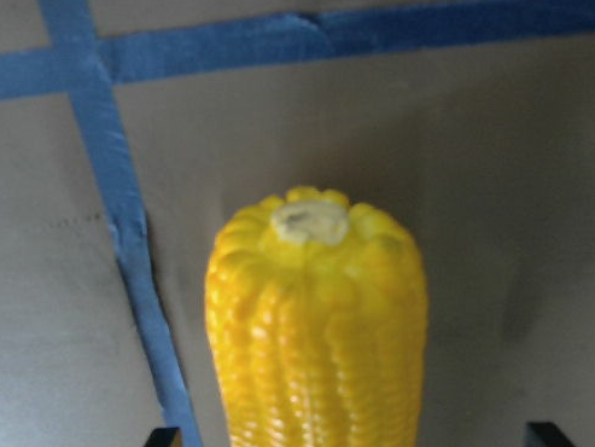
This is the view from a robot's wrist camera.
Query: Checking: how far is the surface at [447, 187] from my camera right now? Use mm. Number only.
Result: 144
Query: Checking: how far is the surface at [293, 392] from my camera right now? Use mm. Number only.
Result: 115
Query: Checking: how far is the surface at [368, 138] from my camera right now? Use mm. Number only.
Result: 136
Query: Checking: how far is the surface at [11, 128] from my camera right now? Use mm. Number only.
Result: 132
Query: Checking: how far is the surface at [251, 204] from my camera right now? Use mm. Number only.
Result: 144
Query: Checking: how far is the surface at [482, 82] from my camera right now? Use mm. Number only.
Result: 130
